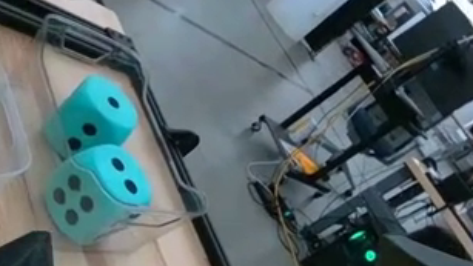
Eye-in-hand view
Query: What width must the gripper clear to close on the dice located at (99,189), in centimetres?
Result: Approximately 10.8 centimetres.
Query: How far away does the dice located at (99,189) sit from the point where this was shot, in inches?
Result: Around 19.5 inches.
